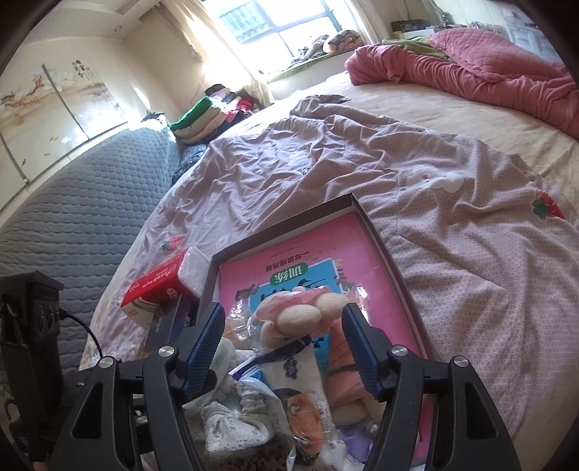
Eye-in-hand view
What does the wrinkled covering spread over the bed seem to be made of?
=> It seems to be made of soft fabric.
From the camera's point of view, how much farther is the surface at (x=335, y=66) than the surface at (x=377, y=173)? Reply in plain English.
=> The surface at (x=335, y=66) is farther by 175.1 cm.
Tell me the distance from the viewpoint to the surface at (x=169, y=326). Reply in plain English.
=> Somewhere near 22.7 cm.
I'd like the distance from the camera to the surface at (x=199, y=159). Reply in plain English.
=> Close to 134.0 cm.
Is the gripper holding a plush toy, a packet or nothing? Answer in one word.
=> Nothing
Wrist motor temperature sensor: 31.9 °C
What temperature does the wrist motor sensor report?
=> 31.9 °C
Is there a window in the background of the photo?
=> Yes, there is.
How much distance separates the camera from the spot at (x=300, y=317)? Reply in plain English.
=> I'd say 13.9 cm.
